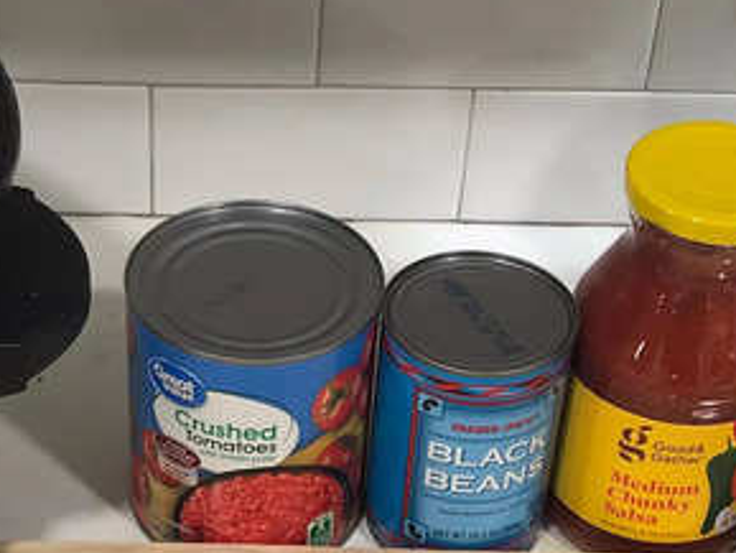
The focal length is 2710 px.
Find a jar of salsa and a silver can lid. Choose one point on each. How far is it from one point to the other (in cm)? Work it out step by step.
Jar of salsa: at (683, 347), depth: about 102.7 cm
Silver can lid: at (253, 281), depth: about 105.1 cm
Offset in the image plane: about 16.6 cm
Depth offset = 105.1 - 102.7 = 2.4 cm
Total distance = sqrt(offset in the image plane^2 + depth offset^2) = sqrt(16.6^2 + 2.4^2) = 16.8 cm
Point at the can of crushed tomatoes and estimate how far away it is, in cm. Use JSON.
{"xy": [250, 375], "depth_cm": 101.3}
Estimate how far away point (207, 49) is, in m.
1.18
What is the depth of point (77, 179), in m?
1.23
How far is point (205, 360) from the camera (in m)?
1.01
